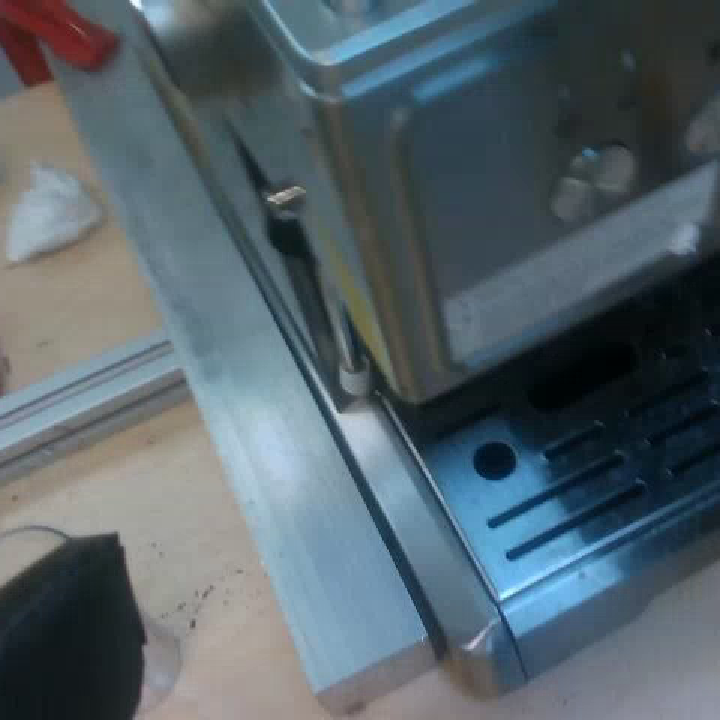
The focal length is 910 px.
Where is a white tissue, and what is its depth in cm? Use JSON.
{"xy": [56, 213], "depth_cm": 52.7}
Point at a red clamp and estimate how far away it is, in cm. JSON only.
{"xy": [81, 44], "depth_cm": 53.0}
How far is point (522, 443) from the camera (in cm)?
39.4
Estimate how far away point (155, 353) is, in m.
0.469
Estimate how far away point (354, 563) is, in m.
0.380
